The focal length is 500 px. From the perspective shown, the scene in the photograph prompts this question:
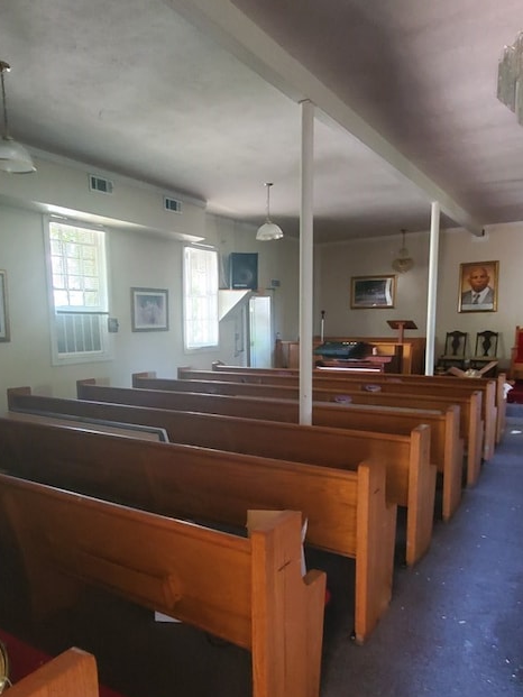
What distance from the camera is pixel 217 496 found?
2.00 m

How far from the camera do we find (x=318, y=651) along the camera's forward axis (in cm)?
144

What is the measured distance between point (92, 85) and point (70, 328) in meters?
2.31

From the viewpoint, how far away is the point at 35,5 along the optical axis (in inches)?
95.7

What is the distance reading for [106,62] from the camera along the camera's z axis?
297 centimetres

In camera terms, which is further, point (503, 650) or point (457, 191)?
point (457, 191)

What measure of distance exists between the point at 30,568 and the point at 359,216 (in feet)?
23.0

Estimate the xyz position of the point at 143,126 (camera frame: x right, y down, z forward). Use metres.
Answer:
(-0.91, -1.67, 3.94)

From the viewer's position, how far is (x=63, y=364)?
4.76m

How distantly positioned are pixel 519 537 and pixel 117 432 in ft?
7.65

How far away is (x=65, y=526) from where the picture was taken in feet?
4.99

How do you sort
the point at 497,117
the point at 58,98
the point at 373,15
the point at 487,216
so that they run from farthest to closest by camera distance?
the point at 487,216 > the point at 497,117 > the point at 58,98 > the point at 373,15

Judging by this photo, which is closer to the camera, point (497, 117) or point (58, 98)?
point (58, 98)

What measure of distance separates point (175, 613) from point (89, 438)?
1167mm

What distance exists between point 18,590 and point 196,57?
2913mm

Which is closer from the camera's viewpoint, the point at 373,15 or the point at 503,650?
the point at 503,650

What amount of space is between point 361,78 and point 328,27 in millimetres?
685

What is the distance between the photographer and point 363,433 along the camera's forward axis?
2.39 m

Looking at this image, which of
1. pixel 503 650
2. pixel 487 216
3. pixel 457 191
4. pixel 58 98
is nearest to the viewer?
pixel 503 650

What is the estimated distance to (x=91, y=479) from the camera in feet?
7.82

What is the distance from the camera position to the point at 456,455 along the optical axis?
304 cm

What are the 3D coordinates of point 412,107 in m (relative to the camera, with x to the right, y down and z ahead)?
(1.09, -1.73, 3.90)

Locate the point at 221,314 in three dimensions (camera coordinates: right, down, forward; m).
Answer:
(-0.58, -0.46, 7.20)
